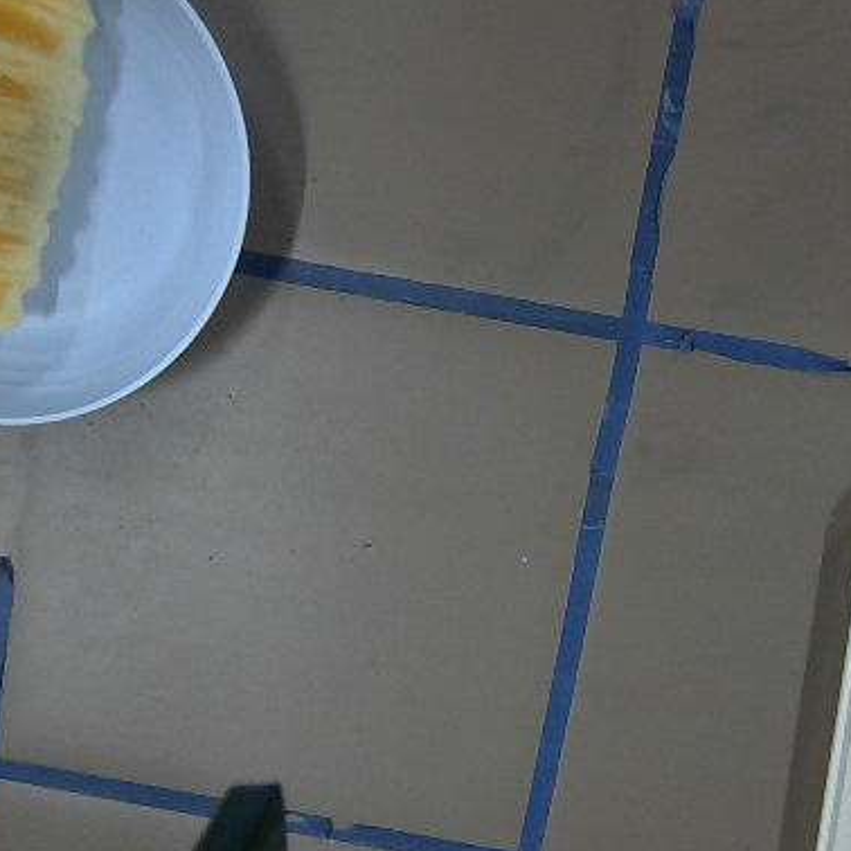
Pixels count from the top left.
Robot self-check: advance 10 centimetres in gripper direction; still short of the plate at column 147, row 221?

Yes

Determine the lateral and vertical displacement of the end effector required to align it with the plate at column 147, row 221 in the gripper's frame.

0.165 metres to the left and 0.110 metres up

